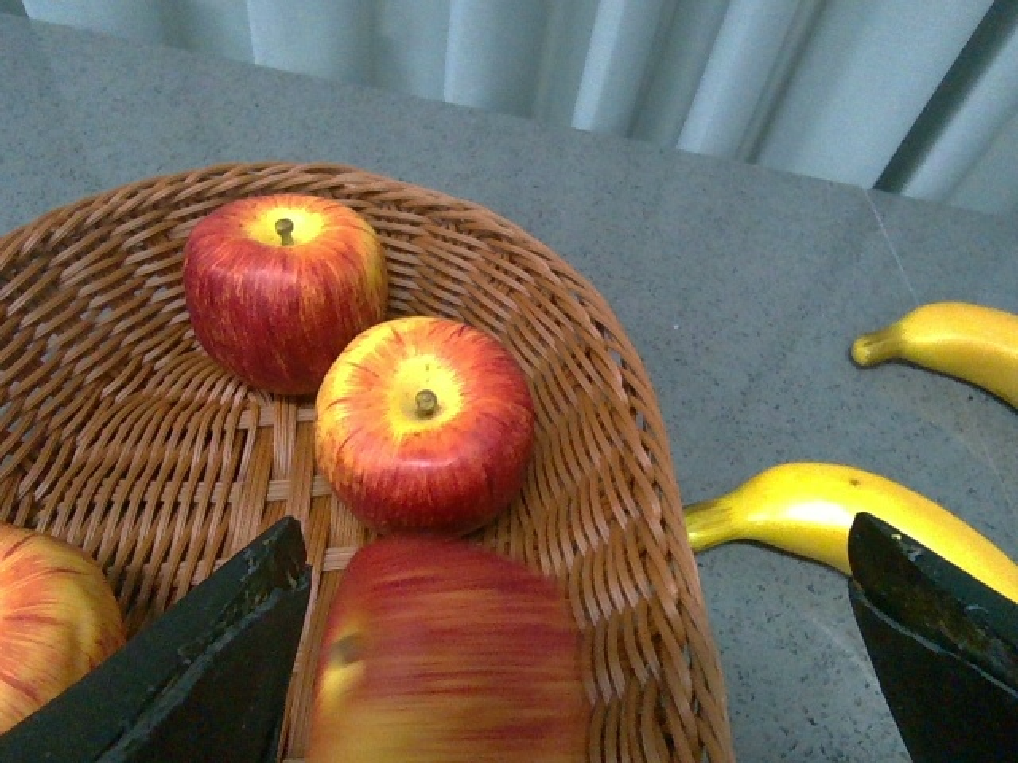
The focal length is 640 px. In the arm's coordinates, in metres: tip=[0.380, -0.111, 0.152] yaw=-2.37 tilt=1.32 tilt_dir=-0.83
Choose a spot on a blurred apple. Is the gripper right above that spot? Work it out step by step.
Blurred apple: pixel (447, 658)
Going straight down, the gripper lands at: (462, 757)
Gap right in the picture: about -0.011 m
Gap up in the picture: about 0.004 m
Picture right, in the arm's axes = (cos(yaw), sin(yaw)) = (cos(-2.37), sin(-2.37)) = (-0.717, -0.697)
Picture up, in the arm's axes = (-sin(yaw), cos(yaw)) = (0.697, -0.717)
Move = gap right * picture right + gap up * picture up = -0.011 * (-0.717, -0.697) + 0.004 * (0.697, -0.717) = (0.011, 0.005) m
Goal = tip + move = (0.380, -0.111) + (0.011, 0.005) = (0.391, -0.106) m
Length of the move = sqrt(0.011^2 + 0.005^2) = 0.012 m
Lined up (within 0.02 m)? 0.012 < 0.02, so yes
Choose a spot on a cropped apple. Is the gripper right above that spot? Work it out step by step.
Cropped apple: pixel (48, 622)
Going straight down, the gripper lands at: (462, 757)
Gap right in the picture: about -0.098 m
Gap up in the picture: about 0.002 m
Picture right, in the arm's axes = (cos(yaw), sin(yaw)) = (cos(-2.37), sin(-2.37)) = (-0.717, -0.697)
Picture up, in the arm's axes = (-sin(yaw), cos(yaw)) = (0.697, -0.717)
Move = gap right * picture right + gap up * picture up = -0.098 * (-0.717, -0.697) + 0.002 * (0.697, -0.717) = (0.072, 0.067) m
Goal = tip + move = (0.380, -0.111) + (0.072, 0.067) = (0.452, -0.044) m
Length of the move = sqrt(0.072^2 + 0.067^2) = 0.098 m
Lined up (within 0.02 m)? 0.098 >= 0.02, so no
